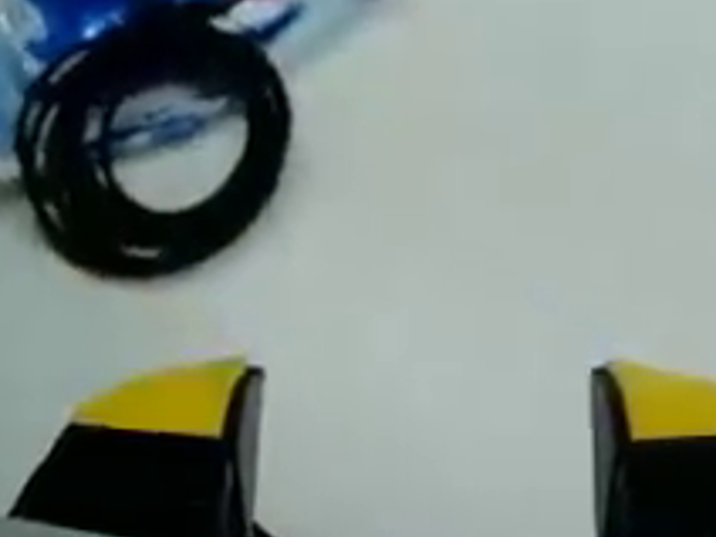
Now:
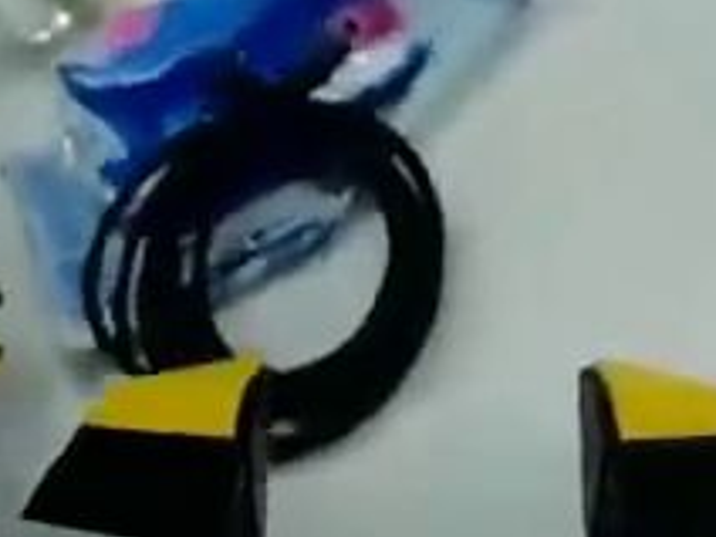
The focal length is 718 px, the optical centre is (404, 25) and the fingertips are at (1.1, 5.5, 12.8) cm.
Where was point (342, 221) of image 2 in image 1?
[215, 118]
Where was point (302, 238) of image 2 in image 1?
[182, 124]
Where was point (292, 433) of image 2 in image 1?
[157, 258]
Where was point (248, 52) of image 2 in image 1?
out of view
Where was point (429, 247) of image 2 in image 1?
[276, 145]
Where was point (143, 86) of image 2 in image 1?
out of view
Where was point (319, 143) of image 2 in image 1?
[207, 58]
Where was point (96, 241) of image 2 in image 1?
[24, 102]
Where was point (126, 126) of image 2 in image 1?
[51, 14]
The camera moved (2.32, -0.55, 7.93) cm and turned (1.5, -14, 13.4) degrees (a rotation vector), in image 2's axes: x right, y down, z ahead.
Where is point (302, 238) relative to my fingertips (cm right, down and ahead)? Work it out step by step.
Same point in image 1: (182, 124)
Lens distortion: small
Without the rotation = (182, 124) rotated by (-1.5, 14, -13.4) degrees = (392, 166)
Parallax in x = 392 - 302 = 90 px
Pixels from centre = 392 - 404 = -12 px
Depth = (focal length × move right - pixels from centre × move ahead) / parallax = (718 × 2.32 - (-12) × 7.93) / 90 = (1665.76 - (-95.16)) / 90 = 1760.92 / 90 = 19.6 cm
Right of the camera ≈ -2.9 cm
Down from the camera ≈ 6.1 cm
From the fingertips = (right, down, depth) - fingertips = (-2.9, 6.1, 19.6) - (1.1, 5.5, 12.8) = (-4.0, 0.6, 6.8) cm
Would the fingertips close on that exact spot? no
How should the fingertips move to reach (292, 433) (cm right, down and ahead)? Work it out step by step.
Same point in image 1: (157, 258)
Lens distortion: too large to triangulate
Estimated depth ≈ 15.9 cm
Right of the camera ≈ -2.8 cm
Down from the camera ≈ 10.3 cm
From the fingertips = (right, down, depth) - fingertips = (-2.8, 10.3, 15.9) - (1.1, 5.5, 12.8) = (-3.9, 4.8, 3.1) cm
Would the fingertips close on that exact spot? no
